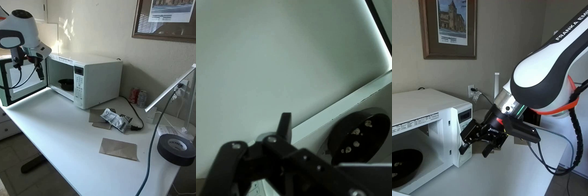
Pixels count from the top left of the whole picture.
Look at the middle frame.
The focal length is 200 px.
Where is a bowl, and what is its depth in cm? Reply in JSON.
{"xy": [372, 138], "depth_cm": 51.3}
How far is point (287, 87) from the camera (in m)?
0.421
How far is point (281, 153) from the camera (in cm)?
10.0
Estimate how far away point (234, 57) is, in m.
0.332
